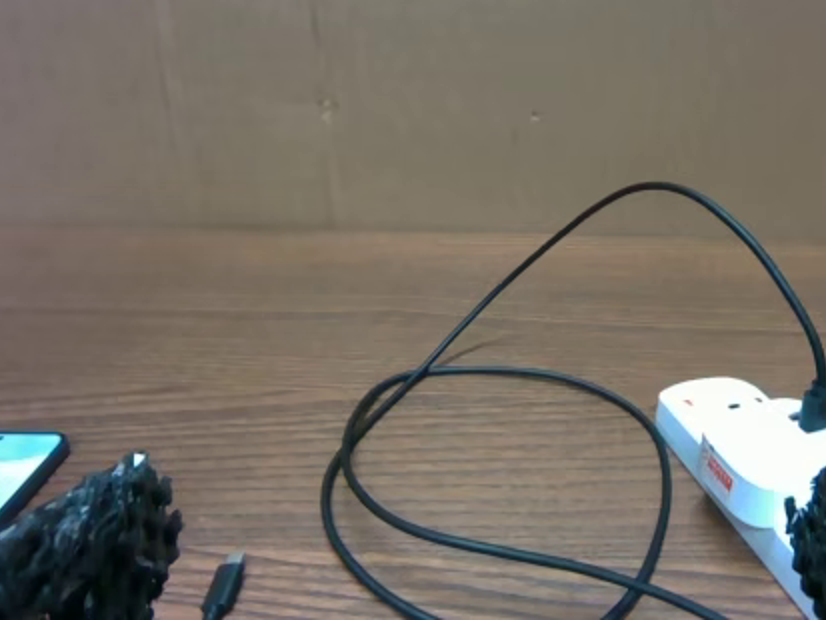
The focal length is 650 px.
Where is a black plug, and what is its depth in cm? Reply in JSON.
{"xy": [819, 399], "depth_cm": 28.5}
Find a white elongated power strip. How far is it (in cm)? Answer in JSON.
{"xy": [753, 459], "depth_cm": 28.4}
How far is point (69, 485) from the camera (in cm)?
33.7
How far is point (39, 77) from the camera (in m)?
0.590
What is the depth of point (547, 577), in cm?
29.0
